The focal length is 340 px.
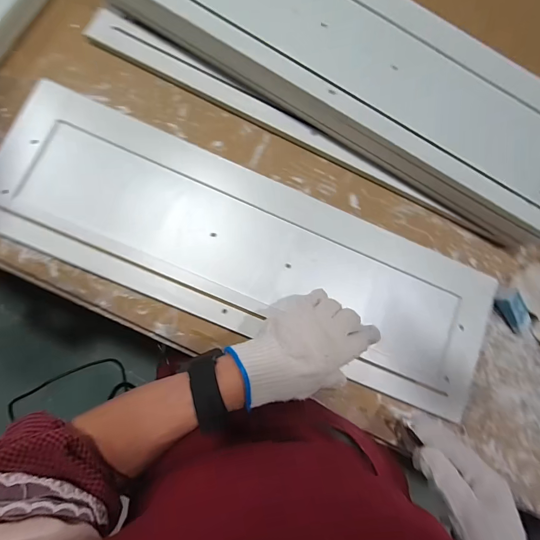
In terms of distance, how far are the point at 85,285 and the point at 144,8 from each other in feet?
1.084

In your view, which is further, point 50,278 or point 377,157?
point 377,157

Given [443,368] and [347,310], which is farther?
[443,368]

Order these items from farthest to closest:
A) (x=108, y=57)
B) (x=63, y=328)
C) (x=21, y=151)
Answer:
1. (x=63, y=328)
2. (x=108, y=57)
3. (x=21, y=151)

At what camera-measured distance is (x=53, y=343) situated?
3.662 ft

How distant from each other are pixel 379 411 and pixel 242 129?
0.377 metres

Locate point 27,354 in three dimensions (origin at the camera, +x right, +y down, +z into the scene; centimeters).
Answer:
(-80.1, 27.7, 111.3)

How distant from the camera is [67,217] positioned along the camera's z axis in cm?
36.3

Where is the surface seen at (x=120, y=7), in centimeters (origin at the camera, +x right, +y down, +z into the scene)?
(-17.9, -31.5, 39.3)

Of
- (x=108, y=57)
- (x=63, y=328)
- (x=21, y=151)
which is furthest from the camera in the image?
(x=63, y=328)

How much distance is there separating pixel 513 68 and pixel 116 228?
0.526 m

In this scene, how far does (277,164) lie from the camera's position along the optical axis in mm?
421

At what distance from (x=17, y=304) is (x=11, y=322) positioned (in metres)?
0.065

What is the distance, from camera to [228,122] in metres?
0.418

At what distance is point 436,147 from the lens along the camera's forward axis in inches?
15.26

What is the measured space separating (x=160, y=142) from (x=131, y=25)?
153 millimetres

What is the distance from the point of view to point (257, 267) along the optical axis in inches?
15.84

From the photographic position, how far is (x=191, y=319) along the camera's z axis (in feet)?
1.274

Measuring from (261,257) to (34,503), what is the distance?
28.2 centimetres

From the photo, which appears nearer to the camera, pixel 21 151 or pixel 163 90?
pixel 21 151

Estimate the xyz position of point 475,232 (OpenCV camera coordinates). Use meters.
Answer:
(0.262, -0.048, 0.450)

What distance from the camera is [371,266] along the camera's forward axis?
1.361ft

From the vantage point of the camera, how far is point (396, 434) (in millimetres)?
414
